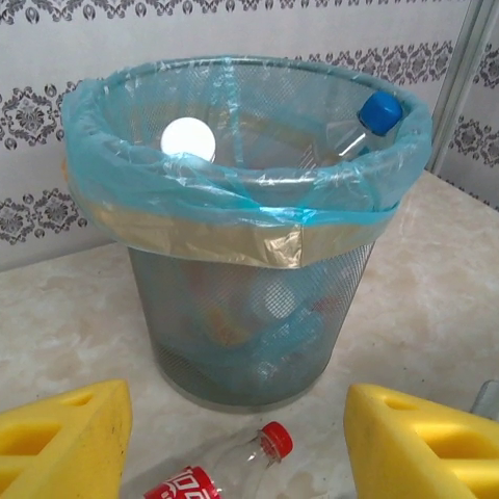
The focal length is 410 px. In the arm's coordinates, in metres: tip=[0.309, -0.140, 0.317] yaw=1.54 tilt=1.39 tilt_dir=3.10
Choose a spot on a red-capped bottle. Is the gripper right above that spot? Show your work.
Red-capped bottle: pixel (222, 469)
Spot straight below the gripper: below the picture
Error right in the picture ~ 0.000 m
Error up in the picture ~ 0.105 m
Picture right, in the arm's axes = (cos(yaw), sin(yaw)) = (cos(1.54), sin(1.54)) = (0.031, 1.000)
Picture up, in the arm's axes = (-sin(yaw), cos(yaw)) = (-1.000, 0.031)
Move = error right * picture right + error up * picture up = 0.000 * (0.031, 1.000) + 0.105 * (-1.000, 0.031) = (-0.105, 0.003) m
Goal = tip + move = (0.309, -0.140) + (-0.105, 0.003) = (0.204, -0.137) m
Distance to move = sqrt((-0.105)**2 + 0.003**2) = 0.105 m
Lined up (within 0.02 m)? 0.105 >= 0.02, so no
